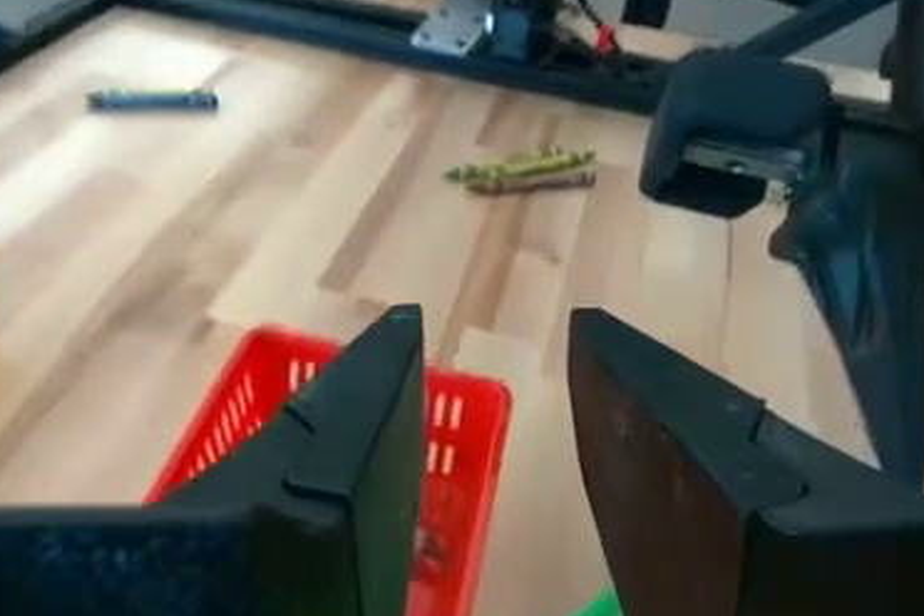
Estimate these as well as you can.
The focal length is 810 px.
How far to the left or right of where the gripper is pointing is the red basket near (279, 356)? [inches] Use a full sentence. With respect to the gripper tips, the lateral displacement of the red basket near (279, 356) is 2.8 in left.
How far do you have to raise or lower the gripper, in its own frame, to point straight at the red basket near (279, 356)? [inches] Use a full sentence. In the tool frame, the vertical correction needed to align with the red basket near (279, 356) is 4.7 in down.
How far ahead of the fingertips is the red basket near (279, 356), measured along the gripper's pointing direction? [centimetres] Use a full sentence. Along the tool axis, the red basket near (279, 356) sits beyond the tool tip by 19.4 cm.
